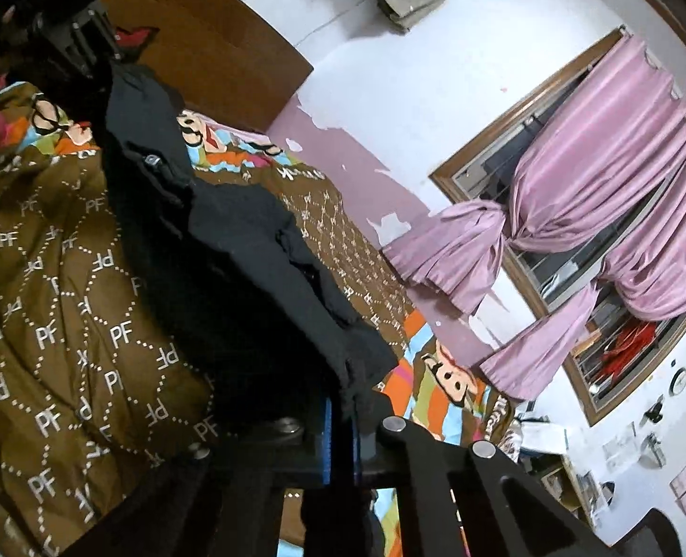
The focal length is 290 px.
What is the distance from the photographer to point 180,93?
837 millimetres

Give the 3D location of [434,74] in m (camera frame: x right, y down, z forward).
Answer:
(0.468, -1.047, 1.169)

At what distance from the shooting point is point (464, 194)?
1258mm

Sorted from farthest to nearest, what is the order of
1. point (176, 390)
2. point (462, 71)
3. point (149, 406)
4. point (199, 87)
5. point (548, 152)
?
point (462, 71)
point (548, 152)
point (199, 87)
point (176, 390)
point (149, 406)

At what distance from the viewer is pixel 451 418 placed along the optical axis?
885mm

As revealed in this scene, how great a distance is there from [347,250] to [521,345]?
0.94 metres

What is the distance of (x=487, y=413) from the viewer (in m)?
1.04

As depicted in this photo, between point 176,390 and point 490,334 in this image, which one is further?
point 490,334

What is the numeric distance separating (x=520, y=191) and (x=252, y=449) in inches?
54.84

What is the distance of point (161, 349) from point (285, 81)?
1421 millimetres

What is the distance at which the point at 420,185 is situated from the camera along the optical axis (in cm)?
130.4

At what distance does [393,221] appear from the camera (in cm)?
137.2

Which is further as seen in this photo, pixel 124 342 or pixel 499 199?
pixel 499 199

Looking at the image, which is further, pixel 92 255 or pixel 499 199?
pixel 499 199

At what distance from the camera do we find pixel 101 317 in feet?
0.88

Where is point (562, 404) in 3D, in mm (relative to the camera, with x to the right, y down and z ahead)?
(1239, 686, 1169)

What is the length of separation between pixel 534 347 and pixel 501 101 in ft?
3.98

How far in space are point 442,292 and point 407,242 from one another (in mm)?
294

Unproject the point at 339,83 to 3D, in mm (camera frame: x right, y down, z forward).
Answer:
(-15, -1057, 1323)

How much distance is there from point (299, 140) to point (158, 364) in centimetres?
143.7

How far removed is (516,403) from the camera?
4.026ft

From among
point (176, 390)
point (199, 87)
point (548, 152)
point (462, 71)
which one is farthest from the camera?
point (462, 71)

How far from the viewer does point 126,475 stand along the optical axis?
0.19 metres
